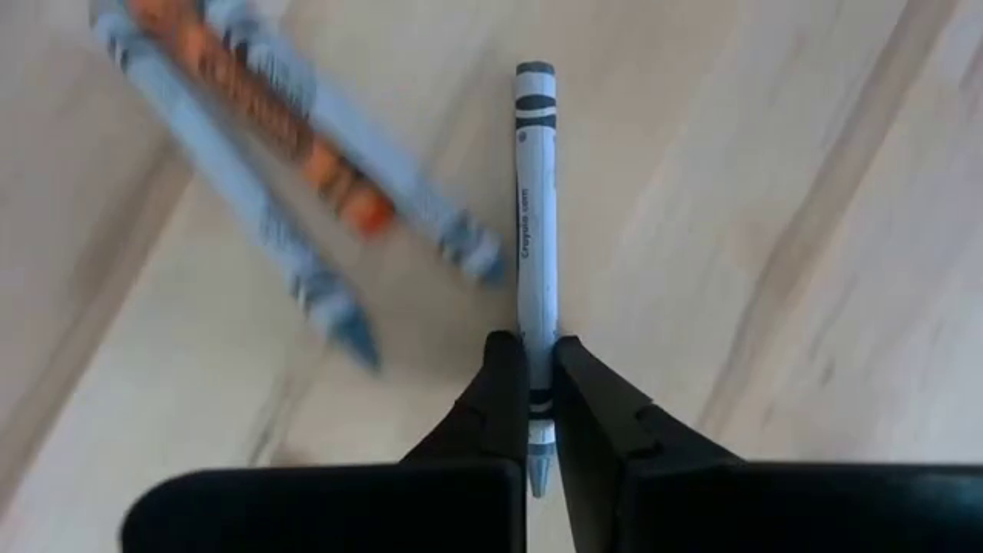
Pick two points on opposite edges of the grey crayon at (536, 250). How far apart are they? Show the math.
Actual span ≈ 8.9 cm
Endpoints: (535, 62), (538, 496)
Span in pixels = √((538 − 535)² + (496 − 62)²) = 434 px
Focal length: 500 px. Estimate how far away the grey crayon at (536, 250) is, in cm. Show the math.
Distance = focal length × actual span / span in pixels = 500 × 8.9 / 434 = 10.3 cm
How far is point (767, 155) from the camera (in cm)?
10.6
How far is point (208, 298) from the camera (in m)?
0.101
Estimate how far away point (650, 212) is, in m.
0.105
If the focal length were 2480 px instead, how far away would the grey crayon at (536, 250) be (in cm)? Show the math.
Distance = focal length × actual span / span in pixels = 2480 × 8.9 / 434 = 50.9 cm
